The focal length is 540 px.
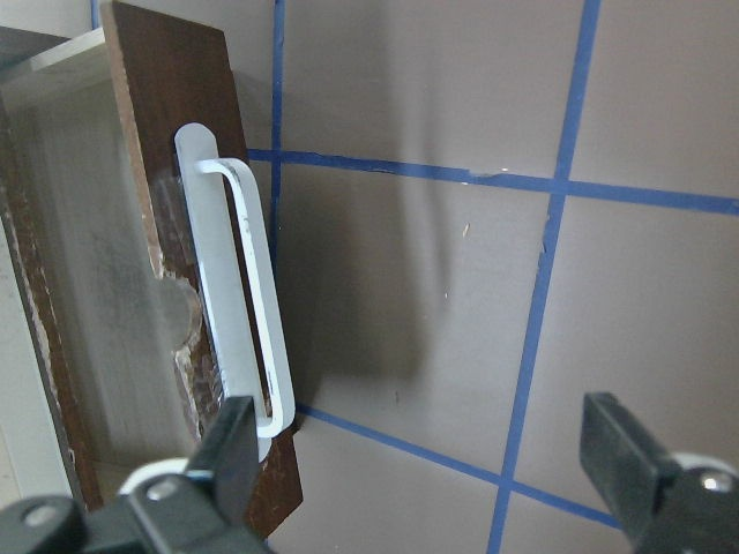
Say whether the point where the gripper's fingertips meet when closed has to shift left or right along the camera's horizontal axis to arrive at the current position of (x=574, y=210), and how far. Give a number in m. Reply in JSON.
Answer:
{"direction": "right", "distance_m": 0.117}

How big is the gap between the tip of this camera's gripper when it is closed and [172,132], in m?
0.211

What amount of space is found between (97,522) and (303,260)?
377mm

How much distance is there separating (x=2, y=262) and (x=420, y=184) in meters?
0.270

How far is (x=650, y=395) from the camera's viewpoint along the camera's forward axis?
357 mm

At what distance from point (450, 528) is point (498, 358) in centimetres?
16.6

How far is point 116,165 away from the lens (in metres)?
0.357

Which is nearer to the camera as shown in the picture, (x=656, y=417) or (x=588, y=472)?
(x=588, y=472)

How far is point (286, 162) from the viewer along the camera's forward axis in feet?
1.496

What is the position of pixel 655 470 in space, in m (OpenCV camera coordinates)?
(0.055, 0.039, 0.108)

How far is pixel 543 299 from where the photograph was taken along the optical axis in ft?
1.238

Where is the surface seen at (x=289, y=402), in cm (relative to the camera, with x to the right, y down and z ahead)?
(-5.1, 7.3, 31.1)

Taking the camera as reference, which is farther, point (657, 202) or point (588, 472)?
point (657, 202)

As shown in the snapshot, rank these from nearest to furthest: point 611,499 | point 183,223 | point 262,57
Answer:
1. point 611,499
2. point 183,223
3. point 262,57

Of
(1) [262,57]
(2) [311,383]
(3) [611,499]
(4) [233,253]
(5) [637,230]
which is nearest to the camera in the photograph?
(3) [611,499]

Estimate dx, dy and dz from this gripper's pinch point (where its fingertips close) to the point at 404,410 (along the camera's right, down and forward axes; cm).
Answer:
(1.0, 7.5, 29.7)

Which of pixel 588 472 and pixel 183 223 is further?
pixel 183 223

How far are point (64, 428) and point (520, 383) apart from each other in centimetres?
30.4

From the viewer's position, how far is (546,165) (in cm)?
35.6

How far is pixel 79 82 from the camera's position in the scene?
1.098ft

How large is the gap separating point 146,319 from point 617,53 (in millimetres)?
359

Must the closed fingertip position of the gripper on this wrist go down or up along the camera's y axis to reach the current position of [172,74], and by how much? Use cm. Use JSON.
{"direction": "up", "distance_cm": 14.7}

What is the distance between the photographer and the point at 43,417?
1.046ft

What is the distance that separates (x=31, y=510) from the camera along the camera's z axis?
92 millimetres

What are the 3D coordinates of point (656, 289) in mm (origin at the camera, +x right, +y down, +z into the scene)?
(175, 9, 341)

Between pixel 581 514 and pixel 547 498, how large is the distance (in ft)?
0.083

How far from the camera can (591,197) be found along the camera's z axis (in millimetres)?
347
